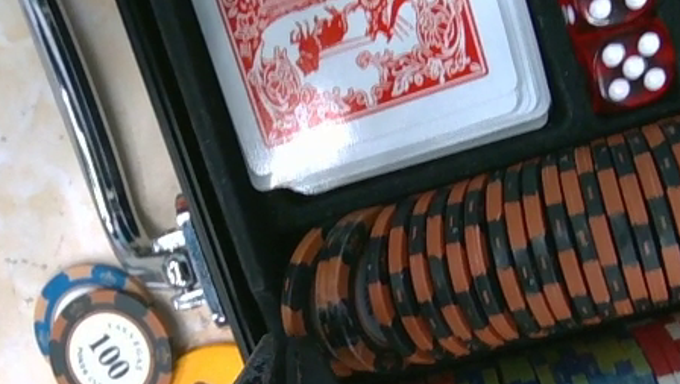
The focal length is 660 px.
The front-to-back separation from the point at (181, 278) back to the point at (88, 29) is 1.0 inches.
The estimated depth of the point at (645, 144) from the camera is 5.5 inches.
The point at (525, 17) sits 6.0 inches from the camera.
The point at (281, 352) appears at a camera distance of 5.0 inches.
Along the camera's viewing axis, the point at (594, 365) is 5.7 inches out.
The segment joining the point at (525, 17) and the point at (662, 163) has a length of 1.7 inches.
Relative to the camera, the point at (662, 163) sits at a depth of 5.3 inches.
